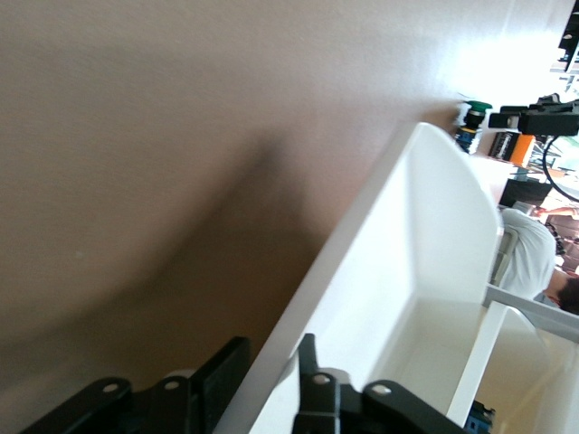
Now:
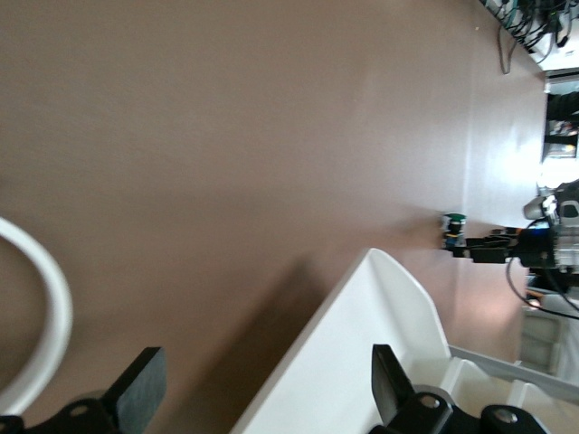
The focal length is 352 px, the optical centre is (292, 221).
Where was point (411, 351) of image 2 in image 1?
[419, 285]
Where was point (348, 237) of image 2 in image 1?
[350, 107]
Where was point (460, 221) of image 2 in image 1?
[482, 112]
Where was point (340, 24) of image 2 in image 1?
out of view
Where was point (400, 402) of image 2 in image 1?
on the gripper
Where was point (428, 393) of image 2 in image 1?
on the gripper
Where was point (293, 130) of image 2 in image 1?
out of view
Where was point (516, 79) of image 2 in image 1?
out of view
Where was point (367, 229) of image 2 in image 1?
[377, 100]
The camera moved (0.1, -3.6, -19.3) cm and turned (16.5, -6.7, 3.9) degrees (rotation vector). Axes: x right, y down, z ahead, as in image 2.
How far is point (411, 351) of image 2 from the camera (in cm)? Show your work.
Match in image 1: (419, 285)
Lens distortion: small
Corrected for the turn = (419, 285) rotated by (-16.5, 6.7, -3.9) degrees = (493, 394)
Shift in x = 493 − 411 = 82 px
Pixels from centre = 493 − 292 = 201 px
Depth = (focal length × move right − pixels from centre × move ahead) / shift = (352 × 0.1 − 201 × (-19.3)) / 82 = (35.2 − (-3879.3)) / 82 = 3914.5 / 82 = 47.7 cm
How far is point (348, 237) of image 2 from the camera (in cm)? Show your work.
Match in image 1: (350, 107)
Lens distortion: small
Corrected for the turn = (350, 107) rotated by (-16.5, 6.7, -3.9) degrees = (385, 206)
Shift in x = 385 − 348 = 37 px
Pixels from centre = 385 − 292 = 93 px
Depth = (focal length × move right − pixels from centre × move ahead) / shift = (352 × 0.1 − 93 × (-19.3)) / 37 = (35.2 − (-1794.9)) / 37 = 1830.1 / 37 = 49.5 cm
